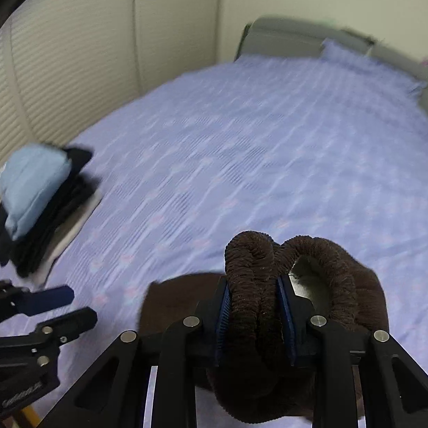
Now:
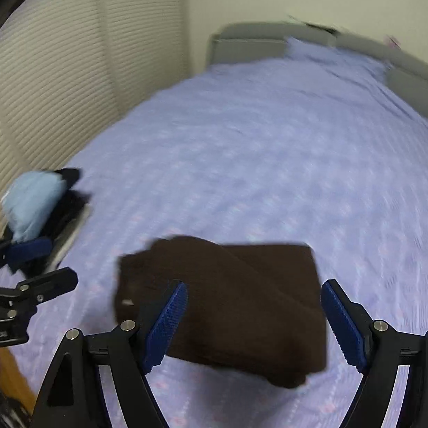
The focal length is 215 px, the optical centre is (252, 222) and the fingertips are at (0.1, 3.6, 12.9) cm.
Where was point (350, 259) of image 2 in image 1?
[390, 296]
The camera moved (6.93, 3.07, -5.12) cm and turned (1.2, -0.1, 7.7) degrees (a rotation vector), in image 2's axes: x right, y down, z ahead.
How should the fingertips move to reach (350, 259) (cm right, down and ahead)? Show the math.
Same point in image 1: (390, 296)
Lens distortion: too large to triangulate
Depth by eye ≈ 33.2 cm
Right of the camera ≈ 16.7 cm
Down from the camera ≈ 6.3 cm
Offset = (right, down, depth) - fingertips = (16.7, 6.3, 33.2) - (0.1, 3.6, 12.9) = (16.6, 2.7, 20.3) cm
Is that point where the fingertips would close? no
